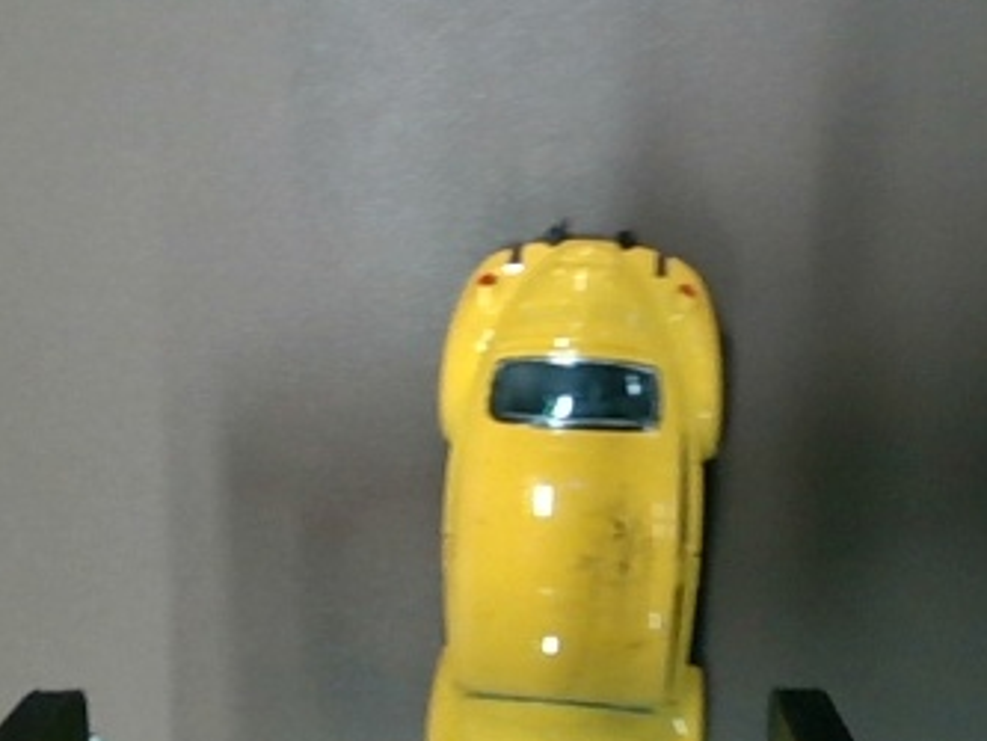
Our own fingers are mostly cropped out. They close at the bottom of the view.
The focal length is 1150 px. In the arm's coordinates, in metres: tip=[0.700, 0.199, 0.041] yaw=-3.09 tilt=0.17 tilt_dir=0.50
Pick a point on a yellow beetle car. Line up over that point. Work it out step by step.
Yellow beetle car: at (570, 543)
Where the gripper would land: (440, 690)
Error right in the picture ≈ 0.020 m
Error up in the picture ≈ 0.026 m
Picture right, in the arm's axes = (cos(yaw), sin(yaw)) = (cos(-3.09), sin(-3.09)) = (-0.999, -0.052)
Picture up, in the arm's axes = (-sin(yaw), cos(yaw)) = (0.052, -0.999)
Move = error right × picture right + error up × picture up = 0.020 × (-0.999, -0.052) + 0.026 × (0.052, -0.999) = (-0.019, -0.027) m
Target = tip + move = (0.700, 0.199) + (-0.019, -0.027) = (0.681, 0.172) m
Distance to move = √((-0.019)² + (-0.027)²) = 0.033 m
Already lined up (within 0.02 m)? 0.033 ≥ 0.02, so no
